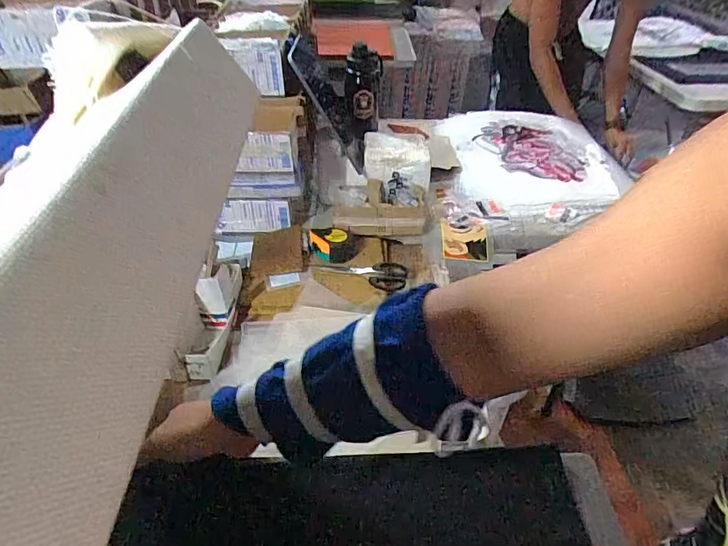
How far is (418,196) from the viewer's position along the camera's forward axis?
968 millimetres

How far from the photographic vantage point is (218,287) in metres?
0.695

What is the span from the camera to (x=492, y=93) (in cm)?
193.4

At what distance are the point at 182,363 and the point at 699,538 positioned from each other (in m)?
0.604

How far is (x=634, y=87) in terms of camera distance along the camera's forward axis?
1756mm

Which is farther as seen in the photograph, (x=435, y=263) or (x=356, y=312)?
(x=435, y=263)

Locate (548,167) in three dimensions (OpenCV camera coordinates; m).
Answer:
(0.462, -0.263, 1.150)

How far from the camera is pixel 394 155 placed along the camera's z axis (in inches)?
37.69

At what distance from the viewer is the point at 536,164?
45.45 inches

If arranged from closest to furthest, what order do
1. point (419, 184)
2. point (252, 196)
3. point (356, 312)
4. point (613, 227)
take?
point (613, 227), point (356, 312), point (252, 196), point (419, 184)

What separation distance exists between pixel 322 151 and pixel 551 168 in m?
0.601

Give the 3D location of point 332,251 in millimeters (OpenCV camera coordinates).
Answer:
(-58, -40, 862)

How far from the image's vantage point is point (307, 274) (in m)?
0.831

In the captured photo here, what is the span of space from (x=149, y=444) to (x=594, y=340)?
378 millimetres

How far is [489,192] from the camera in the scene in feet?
3.769

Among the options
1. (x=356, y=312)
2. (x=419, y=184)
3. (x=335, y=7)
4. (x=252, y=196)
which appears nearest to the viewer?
(x=356, y=312)

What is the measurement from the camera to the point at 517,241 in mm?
954

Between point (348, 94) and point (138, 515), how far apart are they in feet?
2.979

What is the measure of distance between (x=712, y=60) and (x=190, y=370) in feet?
7.953

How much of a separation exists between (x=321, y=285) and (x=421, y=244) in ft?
0.796

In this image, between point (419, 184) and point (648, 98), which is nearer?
point (419, 184)

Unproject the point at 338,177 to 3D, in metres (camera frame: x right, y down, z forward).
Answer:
(-0.053, -0.197, 0.946)

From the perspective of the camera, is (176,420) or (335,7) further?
(335,7)
